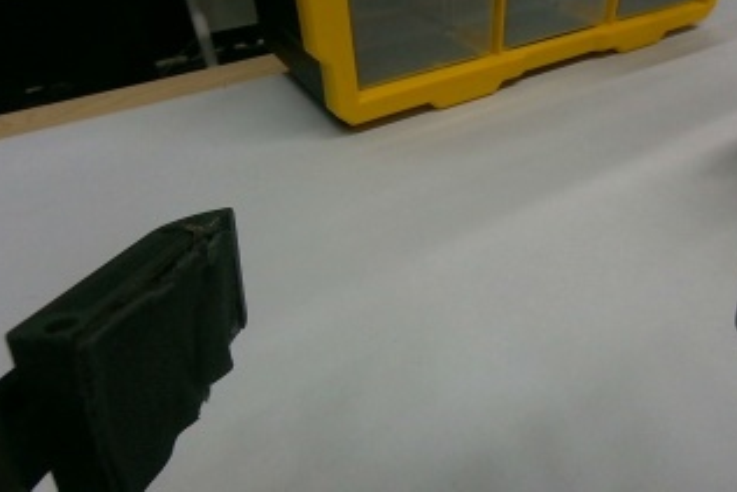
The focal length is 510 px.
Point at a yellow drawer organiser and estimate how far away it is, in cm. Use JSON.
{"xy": [413, 17], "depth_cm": 32.8}
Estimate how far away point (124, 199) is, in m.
0.287
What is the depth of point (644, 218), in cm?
27.0
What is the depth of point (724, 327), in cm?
21.1
